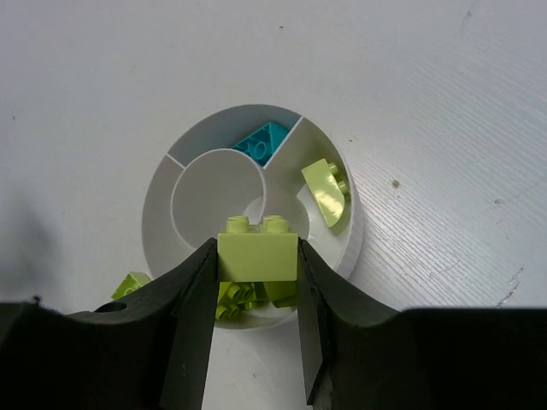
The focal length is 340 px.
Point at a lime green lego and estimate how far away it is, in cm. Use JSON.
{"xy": [329, 191], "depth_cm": 22.8}
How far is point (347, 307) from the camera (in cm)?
7.7
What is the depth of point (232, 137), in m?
0.259
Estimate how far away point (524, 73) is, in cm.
25.9
